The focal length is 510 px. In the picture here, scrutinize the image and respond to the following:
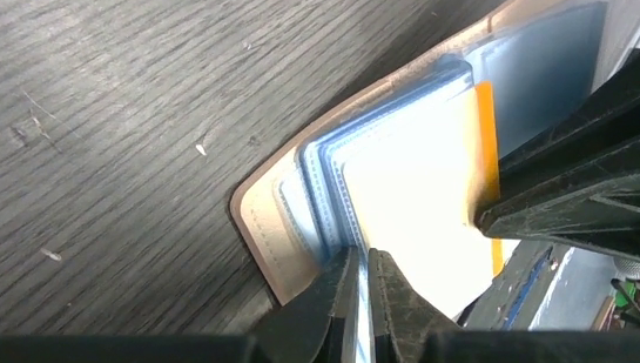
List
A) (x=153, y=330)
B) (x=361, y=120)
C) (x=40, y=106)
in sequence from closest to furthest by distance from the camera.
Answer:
(x=40, y=106)
(x=153, y=330)
(x=361, y=120)

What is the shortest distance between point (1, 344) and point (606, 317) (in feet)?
2.66

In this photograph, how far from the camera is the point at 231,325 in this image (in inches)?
5.14

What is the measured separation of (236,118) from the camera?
4.59 inches

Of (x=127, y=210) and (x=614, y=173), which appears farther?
(x=614, y=173)

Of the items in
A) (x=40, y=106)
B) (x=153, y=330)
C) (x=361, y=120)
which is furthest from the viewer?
(x=361, y=120)

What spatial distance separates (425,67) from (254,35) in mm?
60

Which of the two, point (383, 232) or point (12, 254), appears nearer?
point (12, 254)

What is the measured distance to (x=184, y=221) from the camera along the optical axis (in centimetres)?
11.2

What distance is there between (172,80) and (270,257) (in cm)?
5.0

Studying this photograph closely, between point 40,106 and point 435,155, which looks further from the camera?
point 435,155

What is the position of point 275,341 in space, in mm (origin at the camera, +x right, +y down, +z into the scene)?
(-7, 25, 80)

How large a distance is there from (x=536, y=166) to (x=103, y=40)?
13.2 cm

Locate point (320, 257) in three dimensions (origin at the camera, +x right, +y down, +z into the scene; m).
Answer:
(0.000, 0.021, 0.140)

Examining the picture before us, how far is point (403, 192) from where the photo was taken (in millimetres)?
146

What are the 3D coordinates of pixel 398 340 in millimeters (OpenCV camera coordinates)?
(13, 25, 79)

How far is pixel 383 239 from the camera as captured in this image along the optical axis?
0.15 metres

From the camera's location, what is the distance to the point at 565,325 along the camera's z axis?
49.9 centimetres

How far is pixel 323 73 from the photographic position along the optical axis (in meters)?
0.14

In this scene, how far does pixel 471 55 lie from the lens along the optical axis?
156 mm

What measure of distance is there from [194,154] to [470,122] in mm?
82

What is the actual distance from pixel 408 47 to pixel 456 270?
78mm

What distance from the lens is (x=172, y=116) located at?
10.4 centimetres
